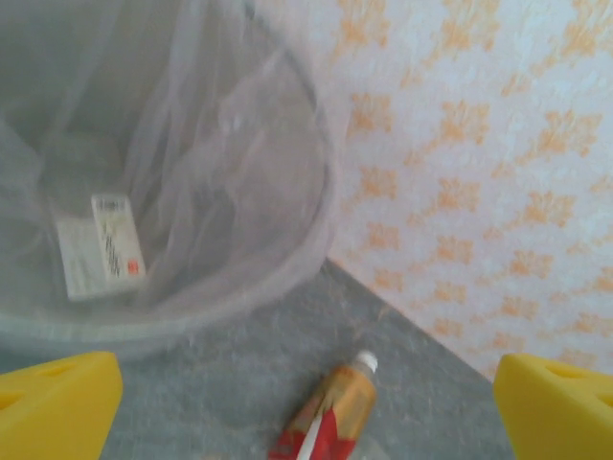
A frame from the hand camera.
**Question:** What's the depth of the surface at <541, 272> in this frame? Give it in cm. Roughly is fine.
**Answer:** 48 cm

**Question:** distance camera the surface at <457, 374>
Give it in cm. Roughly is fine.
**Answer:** 65 cm

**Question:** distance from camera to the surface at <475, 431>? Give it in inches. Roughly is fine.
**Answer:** 24 in

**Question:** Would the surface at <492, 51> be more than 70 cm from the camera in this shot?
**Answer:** no

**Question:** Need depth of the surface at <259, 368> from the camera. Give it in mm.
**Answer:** 457 mm

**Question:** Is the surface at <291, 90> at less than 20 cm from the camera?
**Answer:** no

